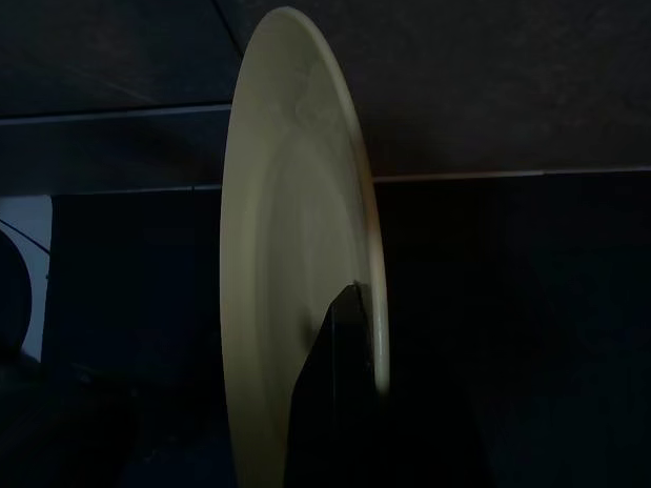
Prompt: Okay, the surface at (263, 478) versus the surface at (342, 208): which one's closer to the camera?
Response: The surface at (342, 208).

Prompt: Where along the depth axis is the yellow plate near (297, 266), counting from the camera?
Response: 18.6 cm.

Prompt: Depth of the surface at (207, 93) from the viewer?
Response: 31.0 cm.

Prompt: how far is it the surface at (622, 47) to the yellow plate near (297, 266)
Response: 23.7 cm.

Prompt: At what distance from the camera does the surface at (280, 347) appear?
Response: 20.5 cm.

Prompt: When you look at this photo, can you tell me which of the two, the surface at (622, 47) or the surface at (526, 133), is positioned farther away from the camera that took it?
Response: The surface at (526, 133).

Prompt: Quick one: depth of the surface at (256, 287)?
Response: 22.3 cm.

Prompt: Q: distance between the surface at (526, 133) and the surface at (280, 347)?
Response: 31.3 cm.

